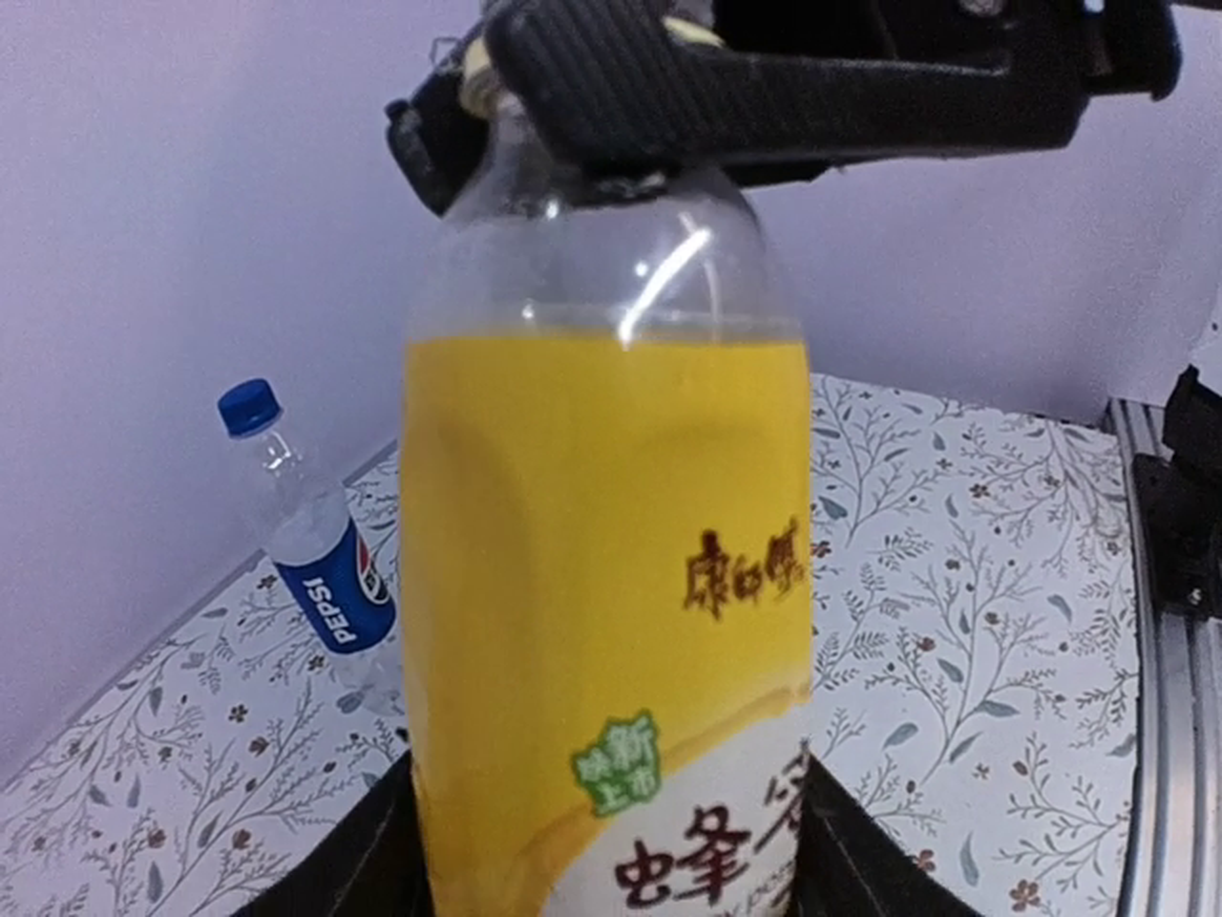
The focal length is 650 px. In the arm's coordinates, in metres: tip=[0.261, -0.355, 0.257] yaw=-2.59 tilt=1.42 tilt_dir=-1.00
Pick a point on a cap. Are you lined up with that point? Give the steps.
Cap: pixel (249, 409)
Where the gripper would land if lowered straight down: (606, 780)
Gap right in the image ≈ -0.182 m
Gap up in the image ≈ 0.204 m
Image right, in the arm's axes = (cos(yaw), sin(yaw)) = (cos(-2.59), sin(-2.59)) = (-0.852, -0.524)
Image up, in the arm's axes = (-sin(yaw), cos(yaw)) = (0.524, -0.852)
Move = gap right × image right + gap up × image up = -0.182 × (-0.852, -0.524) + 0.204 × (0.524, -0.852) = (0.262, -0.078) m
Goal = tip + move = (0.261, -0.355) + (0.262, -0.078) = (0.523, -0.433) m
Length of the move = √(0.262² + (-0.078)²) = 0.273 m
Lined up (within 0.02 m)? 0.273 ≥ 0.02, so no
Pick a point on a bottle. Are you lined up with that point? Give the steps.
Bottle: pixel (294, 505)
Where the gripper would land if lowered straight down: (606, 780)
Gap right in the image ≈ -0.173 m
Gap up in the image ≈ 0.194 m
Image right, in the arm's axes = (cos(yaw), sin(yaw)) = (cos(-2.59), sin(-2.59)) = (-0.852, -0.524)
Image up, in the arm's axes = (-sin(yaw), cos(yaw)) = (0.524, -0.852)
Move = gap right × image right + gap up × image up = -0.173 × (-0.852, -0.524) + 0.194 × (0.524, -0.852) = (0.249, -0.075) m
Goal = tip + move = (0.261, -0.355) + (0.249, -0.075) = (0.510, -0.430) m
Length of the move = √(0.249² + (-0.075)²) = 0.260 m
Lined up (within 0.02 m)? 0.260 ≥ 0.02, so no
